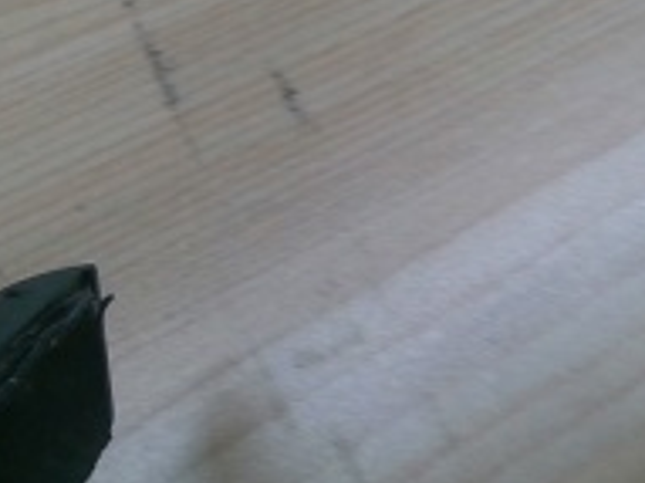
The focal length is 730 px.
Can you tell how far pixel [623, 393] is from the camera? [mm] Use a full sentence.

In this image, the depth of pixel [623, 393] is roughly 115 millimeters.

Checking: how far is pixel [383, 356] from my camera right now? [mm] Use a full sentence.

In this image, the depth of pixel [383, 356] is roughly 122 millimeters.

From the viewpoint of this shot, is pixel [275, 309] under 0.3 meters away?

yes

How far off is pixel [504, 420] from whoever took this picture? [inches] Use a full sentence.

Pixel [504, 420] appears at a camera distance of 4.6 inches.

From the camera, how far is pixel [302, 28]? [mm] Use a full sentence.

Pixel [302, 28] sits 147 millimeters from the camera.

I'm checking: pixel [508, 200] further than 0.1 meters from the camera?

yes

